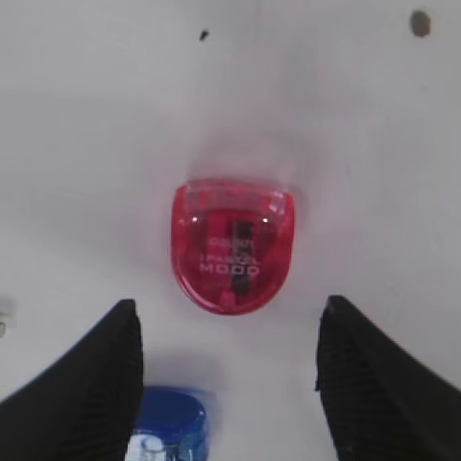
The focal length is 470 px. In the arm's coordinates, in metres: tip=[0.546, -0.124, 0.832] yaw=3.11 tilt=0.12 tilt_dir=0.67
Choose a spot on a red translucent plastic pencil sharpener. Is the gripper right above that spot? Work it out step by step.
Red translucent plastic pencil sharpener: pixel (232, 246)
Spot straight below the gripper: (231, 265)
Offset right in the picture ≈ 0.001 m
Offset up in the picture ≈ 0.006 m
Picture right, in the arm's axes = (cos(yaw), sin(yaw)) = (cos(3.11), sin(3.11)) = (-1.000, 0.032)
Picture up, in the arm's axes = (-sin(yaw), cos(yaw)) = (-0.032, -1.000)
Move = offset right · picture right + offset up · picture up = 0.001 · (-1.000, 0.032) + 0.006 · (-0.032, -1.000) = (-0.001, -0.006) m
Goal = tip + move = (0.546, -0.124) + (-0.001, -0.006) = (0.545, -0.130) m
Length of the move = √((-0.001)² + (-0.006)²) = 0.006 m
Lined up (within 0.02 m)? 0.006 < 0.02, so yes
